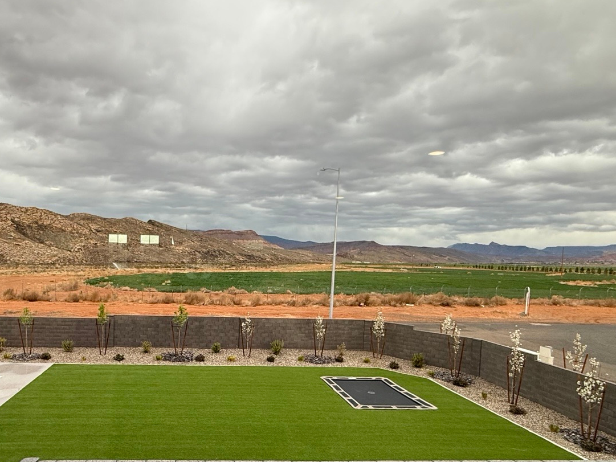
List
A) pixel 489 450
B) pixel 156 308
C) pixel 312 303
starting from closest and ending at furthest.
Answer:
1. pixel 489 450
2. pixel 156 308
3. pixel 312 303

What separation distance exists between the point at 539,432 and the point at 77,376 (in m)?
15.2

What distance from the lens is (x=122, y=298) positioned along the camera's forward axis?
37007mm

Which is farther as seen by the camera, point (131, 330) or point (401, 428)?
point (131, 330)

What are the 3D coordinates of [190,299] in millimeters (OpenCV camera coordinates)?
(-10758, 6398, 37097)

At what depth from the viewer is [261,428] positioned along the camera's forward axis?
37.1ft

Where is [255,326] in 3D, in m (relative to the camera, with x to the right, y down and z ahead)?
(-2.79, 4.93, 21.15)

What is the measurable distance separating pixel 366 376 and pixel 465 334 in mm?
11298

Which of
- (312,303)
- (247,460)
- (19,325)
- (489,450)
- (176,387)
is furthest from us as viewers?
(312,303)

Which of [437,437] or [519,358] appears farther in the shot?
[519,358]

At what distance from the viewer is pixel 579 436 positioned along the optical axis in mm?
13139

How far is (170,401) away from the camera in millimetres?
12778

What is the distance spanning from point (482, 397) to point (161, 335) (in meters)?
13.7

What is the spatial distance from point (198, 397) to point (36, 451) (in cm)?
559

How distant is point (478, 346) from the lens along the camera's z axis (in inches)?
733

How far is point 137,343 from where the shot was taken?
64.6 feet

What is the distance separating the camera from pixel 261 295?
144ft

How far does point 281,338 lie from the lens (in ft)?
70.7

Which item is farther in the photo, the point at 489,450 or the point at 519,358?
the point at 519,358

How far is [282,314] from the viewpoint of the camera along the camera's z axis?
3205 cm

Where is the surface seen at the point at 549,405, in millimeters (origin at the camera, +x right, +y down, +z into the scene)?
(7454, 5828, 15352)

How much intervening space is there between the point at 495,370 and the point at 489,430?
497 centimetres

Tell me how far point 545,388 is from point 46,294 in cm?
3708
